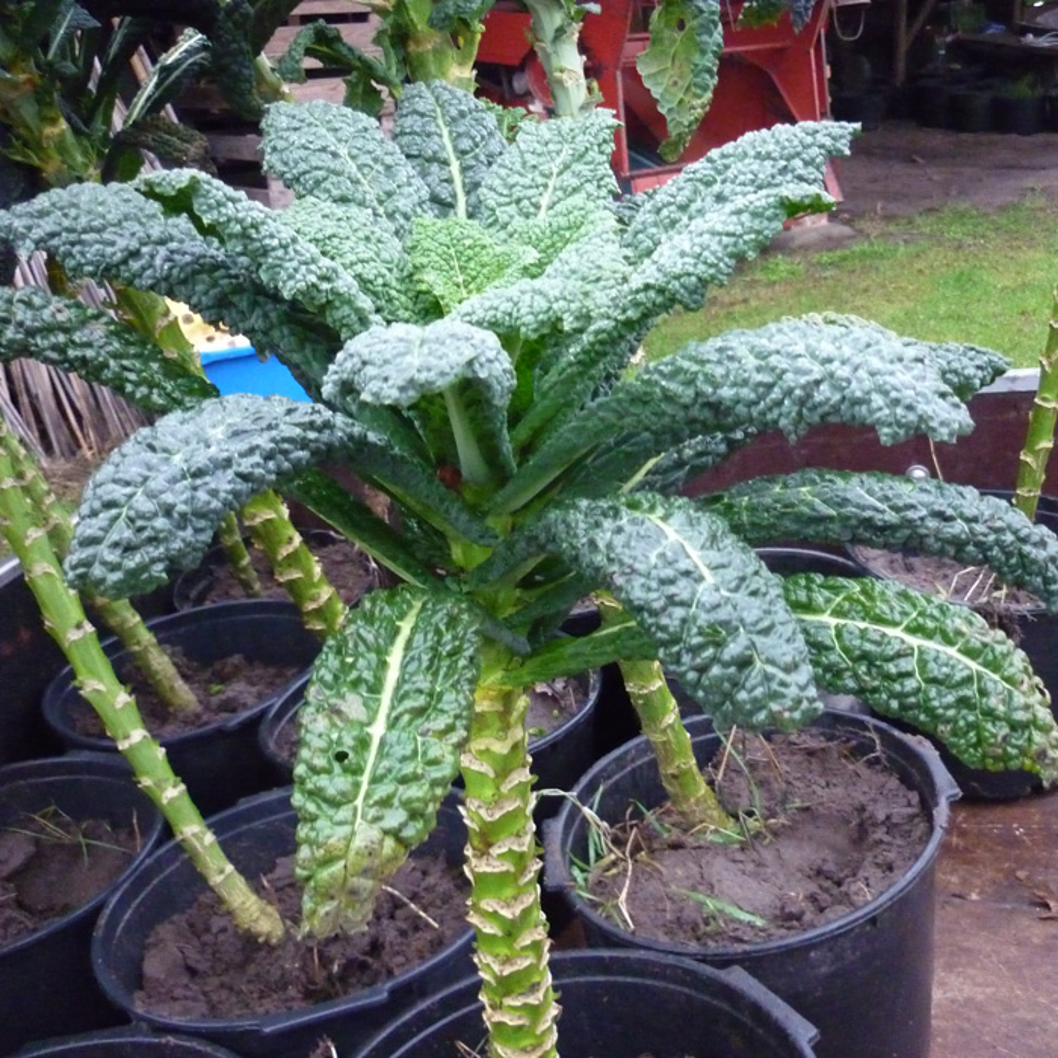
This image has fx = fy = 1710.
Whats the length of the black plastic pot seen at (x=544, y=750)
0.31 meters

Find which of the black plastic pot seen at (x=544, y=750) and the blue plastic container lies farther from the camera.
the blue plastic container

